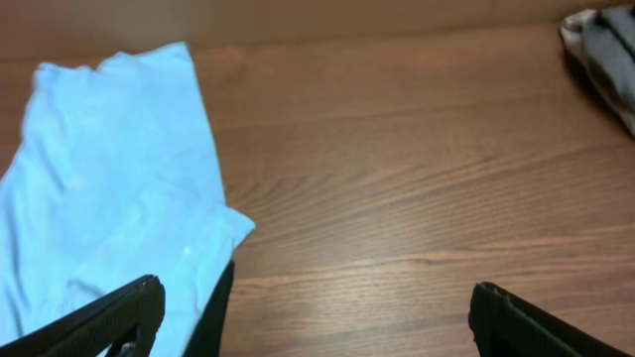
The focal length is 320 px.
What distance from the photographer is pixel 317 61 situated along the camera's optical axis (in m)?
0.519

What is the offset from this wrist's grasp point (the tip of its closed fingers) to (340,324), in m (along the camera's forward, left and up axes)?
(0.258, -0.026, -0.126)

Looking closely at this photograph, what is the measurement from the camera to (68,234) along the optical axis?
1.192 ft

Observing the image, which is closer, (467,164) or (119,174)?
(119,174)

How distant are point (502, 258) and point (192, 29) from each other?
0.538 m

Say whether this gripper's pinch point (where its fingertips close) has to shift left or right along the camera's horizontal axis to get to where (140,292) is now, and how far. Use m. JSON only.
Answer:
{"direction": "left", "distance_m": 0.045}

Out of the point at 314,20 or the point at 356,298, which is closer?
the point at 356,298

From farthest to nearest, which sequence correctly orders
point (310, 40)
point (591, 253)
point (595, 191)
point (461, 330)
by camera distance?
point (310, 40)
point (595, 191)
point (591, 253)
point (461, 330)

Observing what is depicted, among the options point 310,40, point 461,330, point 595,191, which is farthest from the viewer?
point 310,40

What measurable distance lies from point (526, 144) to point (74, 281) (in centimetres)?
59.4

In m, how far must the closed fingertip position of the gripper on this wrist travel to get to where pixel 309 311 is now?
0.286

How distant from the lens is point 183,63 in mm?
498

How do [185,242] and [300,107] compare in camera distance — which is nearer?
[185,242]

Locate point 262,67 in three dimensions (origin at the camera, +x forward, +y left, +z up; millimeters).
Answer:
(510, 89, 177)

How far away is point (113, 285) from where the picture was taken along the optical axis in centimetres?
34.2

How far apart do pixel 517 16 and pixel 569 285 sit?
45.4cm

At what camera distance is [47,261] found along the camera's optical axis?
0.347m

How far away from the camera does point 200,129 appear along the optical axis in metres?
0.452

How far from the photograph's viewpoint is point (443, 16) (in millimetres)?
538

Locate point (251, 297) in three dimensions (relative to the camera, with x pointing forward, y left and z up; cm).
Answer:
(36.2, 7.5, -13.2)

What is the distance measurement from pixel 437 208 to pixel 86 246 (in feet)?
1.379

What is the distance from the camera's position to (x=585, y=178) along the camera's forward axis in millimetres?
442

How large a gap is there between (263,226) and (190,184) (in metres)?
0.111

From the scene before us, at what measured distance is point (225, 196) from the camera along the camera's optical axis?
412 millimetres

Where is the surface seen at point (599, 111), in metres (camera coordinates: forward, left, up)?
(0.494, -0.436, 0.105)

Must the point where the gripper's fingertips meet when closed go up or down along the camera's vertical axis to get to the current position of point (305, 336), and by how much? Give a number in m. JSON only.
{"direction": "down", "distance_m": 0.136}

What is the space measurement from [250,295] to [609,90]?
1.928 ft
